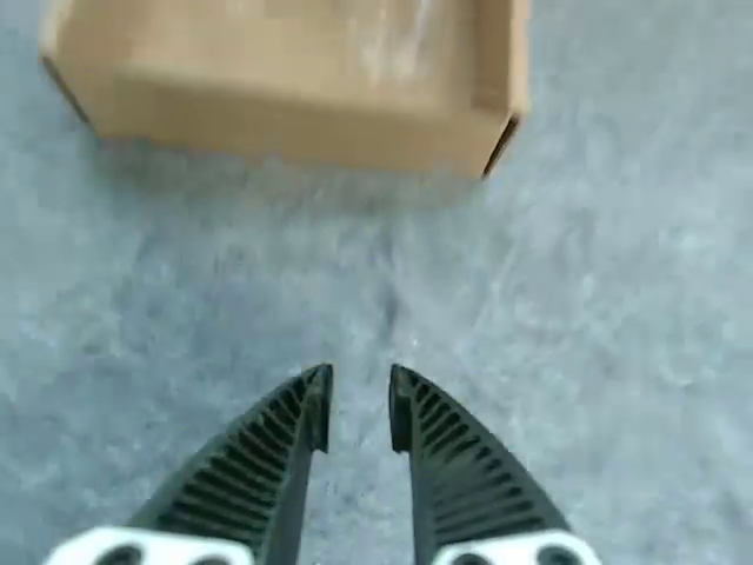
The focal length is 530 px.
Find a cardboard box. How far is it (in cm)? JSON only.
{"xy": [184, 73], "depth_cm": 16.4}
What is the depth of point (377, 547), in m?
0.15
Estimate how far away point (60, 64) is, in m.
0.16
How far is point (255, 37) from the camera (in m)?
0.22
